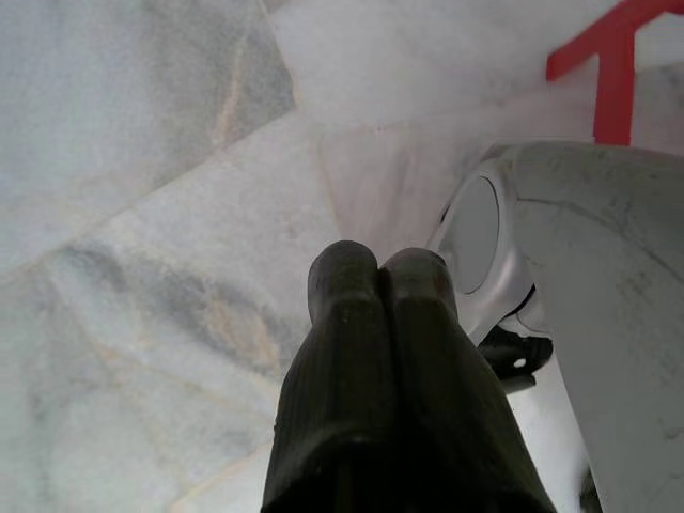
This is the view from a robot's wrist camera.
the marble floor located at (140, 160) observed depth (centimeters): 52
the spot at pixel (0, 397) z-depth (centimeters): 49
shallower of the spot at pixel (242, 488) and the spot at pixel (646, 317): spot at pixel (646, 317)
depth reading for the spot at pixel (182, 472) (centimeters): 49
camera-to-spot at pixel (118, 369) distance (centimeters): 49
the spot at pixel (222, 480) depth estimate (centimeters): 49
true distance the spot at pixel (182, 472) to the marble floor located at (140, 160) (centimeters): 36
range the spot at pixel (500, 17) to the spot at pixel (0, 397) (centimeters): 74
